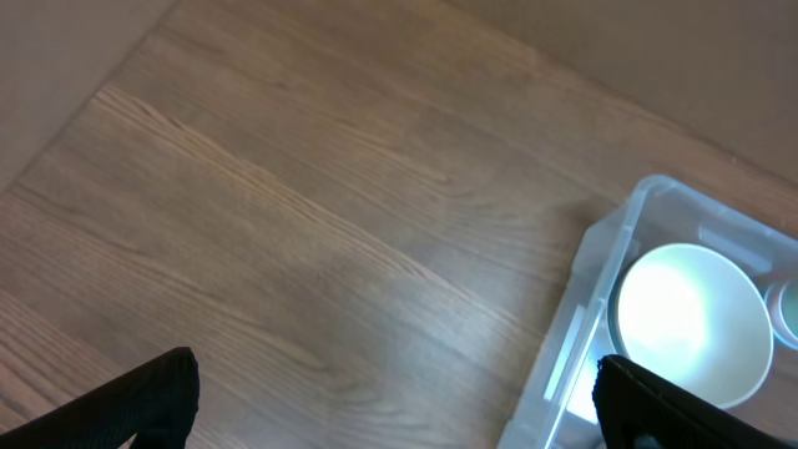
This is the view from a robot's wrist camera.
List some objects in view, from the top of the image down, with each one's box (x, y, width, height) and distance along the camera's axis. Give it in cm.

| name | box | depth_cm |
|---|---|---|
| clear plastic bin | [499, 176, 299, 273] | 36.4 |
| white bowl | [613, 243, 160, 165] | 48.5 |

